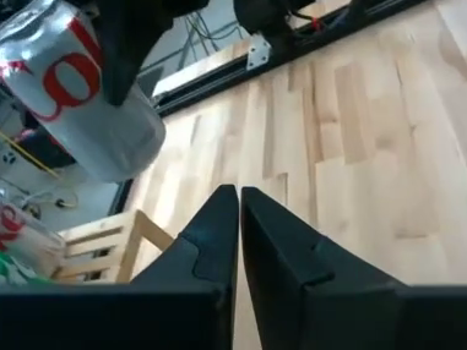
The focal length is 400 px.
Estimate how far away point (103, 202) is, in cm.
251.5
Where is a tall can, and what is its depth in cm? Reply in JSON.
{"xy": [42, 45], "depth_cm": 21.9}
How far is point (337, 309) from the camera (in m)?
0.048
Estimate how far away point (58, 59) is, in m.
0.224
